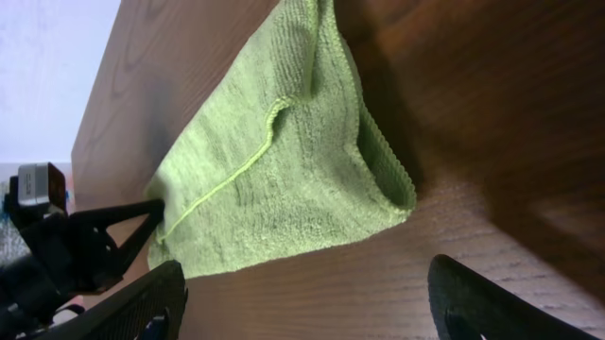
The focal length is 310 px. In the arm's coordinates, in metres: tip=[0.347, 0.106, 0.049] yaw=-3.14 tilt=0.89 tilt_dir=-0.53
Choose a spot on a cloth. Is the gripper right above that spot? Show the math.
Cloth: pixel (280, 180)
Where the gripper would land: (400, 245)
Error right in the picture ≈ -0.065 m
Error up in the picture ≈ 0.026 m
Picture right, in the arm's axes = (cos(yaw), sin(yaw)) = (cos(-3.14), sin(-3.14)) = (-1.000, -0.002)
Picture up, in the arm's axes = (-sin(yaw), cos(yaw)) = (0.002, -1.000)
Move = error right × picture right + error up × picture up = -0.065 × (-1.000, -0.002) + 0.026 × (0.002, -1.000) = (0.065, -0.026) m
Target = tip + move = (0.347, 0.106) + (0.065, -0.026) = (0.412, 0.080) m
Distance to move = √(0.065² + (-0.026)²) = 0.070 m
Lined up (within 0.02 m)? 0.070 ≥ 0.02, so no
